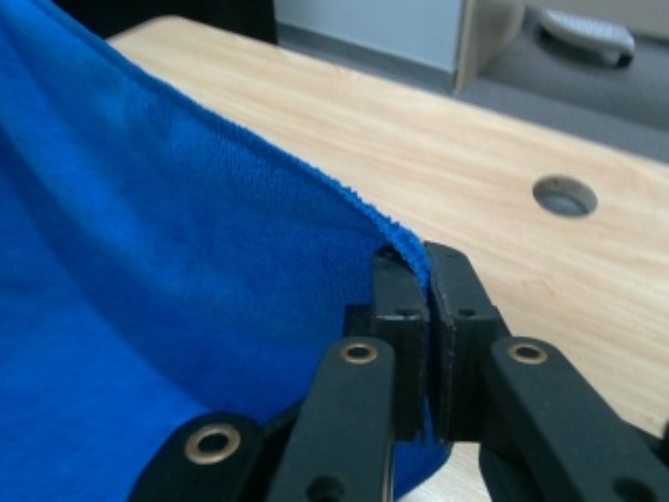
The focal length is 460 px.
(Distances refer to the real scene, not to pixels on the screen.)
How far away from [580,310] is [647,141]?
134.7 cm

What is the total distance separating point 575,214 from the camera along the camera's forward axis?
0.329 m

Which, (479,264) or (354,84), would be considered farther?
(354,84)

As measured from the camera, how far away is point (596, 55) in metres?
1.648

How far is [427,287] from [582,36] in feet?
6.243

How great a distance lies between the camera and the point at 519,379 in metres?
0.062

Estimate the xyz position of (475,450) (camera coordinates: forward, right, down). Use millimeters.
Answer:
(226, 72, 102)

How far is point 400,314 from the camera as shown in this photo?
78mm

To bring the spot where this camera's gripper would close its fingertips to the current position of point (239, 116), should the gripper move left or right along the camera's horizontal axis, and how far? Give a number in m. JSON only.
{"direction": "left", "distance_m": 0.109}

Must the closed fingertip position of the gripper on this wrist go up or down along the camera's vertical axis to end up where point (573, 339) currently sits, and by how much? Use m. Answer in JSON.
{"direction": "down", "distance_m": 0.047}

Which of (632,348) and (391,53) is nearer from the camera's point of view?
(632,348)

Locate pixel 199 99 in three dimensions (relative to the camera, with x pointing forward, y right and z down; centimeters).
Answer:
(47.0, -13.4, -15.3)

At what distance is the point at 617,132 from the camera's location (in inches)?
52.32

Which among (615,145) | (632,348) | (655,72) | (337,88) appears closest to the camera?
(632,348)

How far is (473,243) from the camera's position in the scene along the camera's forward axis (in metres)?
0.317

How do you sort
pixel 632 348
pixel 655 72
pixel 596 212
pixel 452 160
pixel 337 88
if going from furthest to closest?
pixel 655 72
pixel 337 88
pixel 452 160
pixel 596 212
pixel 632 348

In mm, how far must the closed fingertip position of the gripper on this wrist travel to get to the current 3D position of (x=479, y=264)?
210

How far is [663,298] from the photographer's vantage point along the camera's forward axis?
27.4 centimetres

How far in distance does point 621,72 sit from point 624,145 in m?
0.464

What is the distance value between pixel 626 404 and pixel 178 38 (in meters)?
0.591

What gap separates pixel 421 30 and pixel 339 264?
1547 millimetres

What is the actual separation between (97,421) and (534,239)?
0.288 metres

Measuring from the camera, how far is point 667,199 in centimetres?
33.4

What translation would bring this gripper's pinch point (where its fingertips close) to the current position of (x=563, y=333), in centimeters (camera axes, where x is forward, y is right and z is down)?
(15.3, 12.0, 4.4)

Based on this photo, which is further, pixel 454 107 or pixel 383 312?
pixel 454 107

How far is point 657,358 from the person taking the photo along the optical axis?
0.248 metres

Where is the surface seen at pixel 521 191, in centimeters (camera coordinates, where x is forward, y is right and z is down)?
(35.0, 15.0, -4.8)
